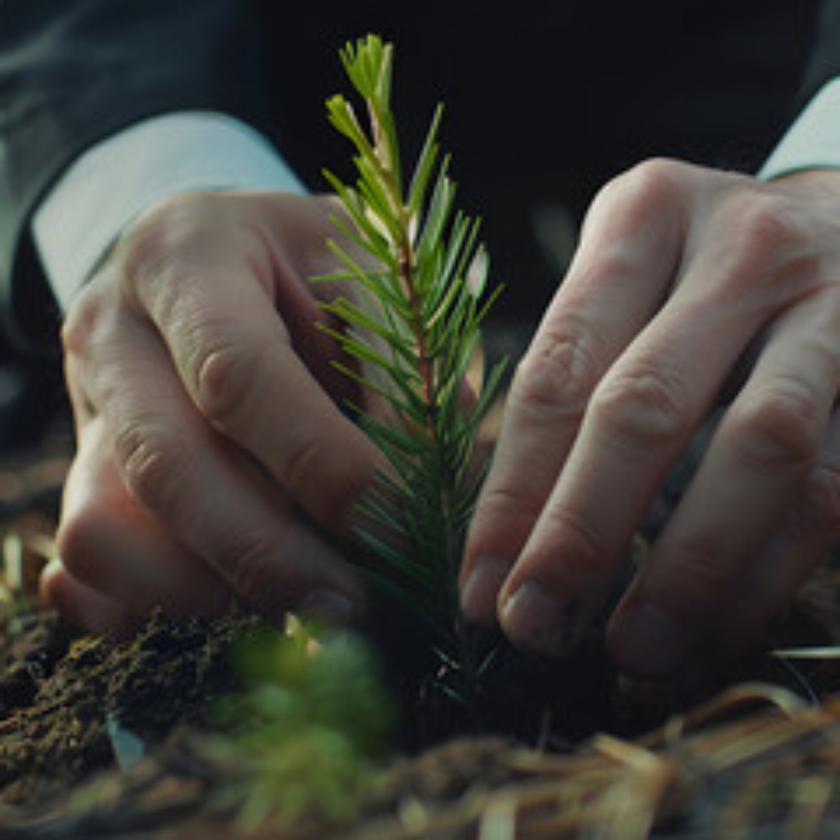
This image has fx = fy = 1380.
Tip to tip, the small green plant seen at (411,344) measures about 5.2 in.
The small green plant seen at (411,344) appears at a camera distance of 11.8 in.
